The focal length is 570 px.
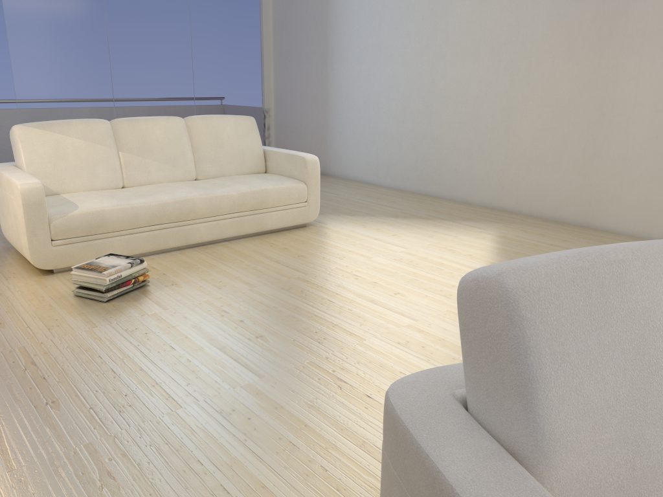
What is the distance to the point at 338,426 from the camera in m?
1.96

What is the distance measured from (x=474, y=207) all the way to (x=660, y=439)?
182 inches

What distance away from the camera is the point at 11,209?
3457 mm

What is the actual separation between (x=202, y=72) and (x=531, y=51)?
159 inches

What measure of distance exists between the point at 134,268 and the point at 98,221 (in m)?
0.56

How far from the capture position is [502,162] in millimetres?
5207

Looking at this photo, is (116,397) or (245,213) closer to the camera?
(116,397)

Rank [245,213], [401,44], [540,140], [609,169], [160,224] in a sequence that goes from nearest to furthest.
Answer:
[160,224]
[245,213]
[609,169]
[540,140]
[401,44]

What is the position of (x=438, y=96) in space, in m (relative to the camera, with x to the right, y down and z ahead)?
(1.05, -1.49, 5.64)

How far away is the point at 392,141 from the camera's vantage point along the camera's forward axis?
6.21 meters

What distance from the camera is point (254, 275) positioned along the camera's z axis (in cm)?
346

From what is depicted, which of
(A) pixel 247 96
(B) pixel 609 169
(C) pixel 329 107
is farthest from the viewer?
(A) pixel 247 96

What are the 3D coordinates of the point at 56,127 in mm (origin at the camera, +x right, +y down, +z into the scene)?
(-1857, -820, 3880)

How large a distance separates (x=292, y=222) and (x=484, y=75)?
2278 mm

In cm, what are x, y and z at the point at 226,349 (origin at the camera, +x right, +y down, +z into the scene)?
(-46, 44, 251)

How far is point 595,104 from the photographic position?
4.47 metres

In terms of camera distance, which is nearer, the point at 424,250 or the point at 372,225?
the point at 424,250

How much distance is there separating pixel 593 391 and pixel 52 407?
73.0 inches

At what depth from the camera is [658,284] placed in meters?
0.96

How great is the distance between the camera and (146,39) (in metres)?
6.57

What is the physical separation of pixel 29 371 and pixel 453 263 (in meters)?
2.48

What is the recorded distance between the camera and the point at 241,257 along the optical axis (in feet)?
12.5
